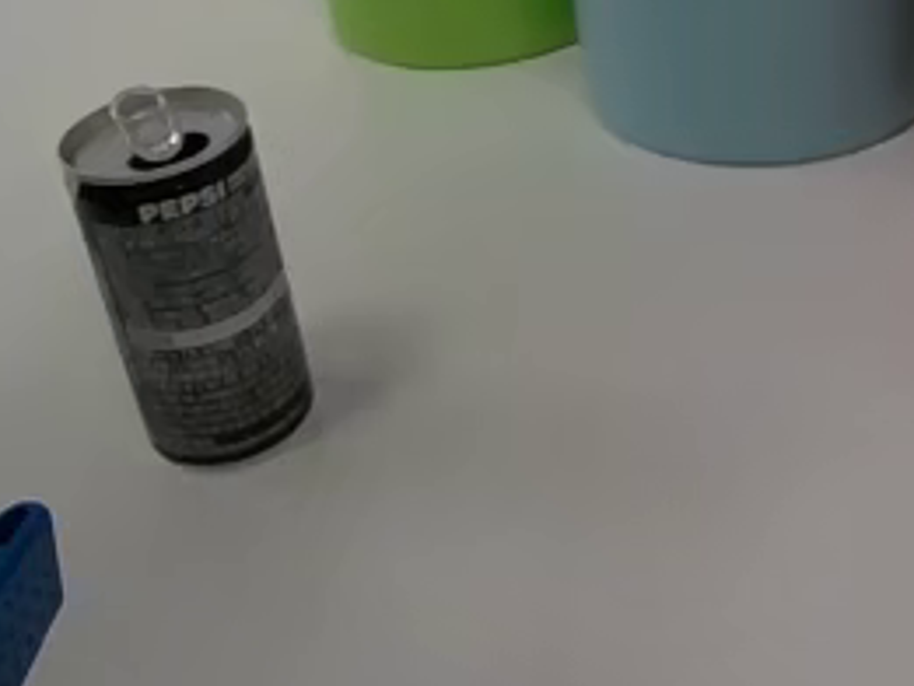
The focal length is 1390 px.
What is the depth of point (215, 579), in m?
0.371
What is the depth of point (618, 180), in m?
0.533
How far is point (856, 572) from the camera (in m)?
0.352
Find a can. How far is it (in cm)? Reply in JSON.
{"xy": [180, 236], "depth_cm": 37.0}
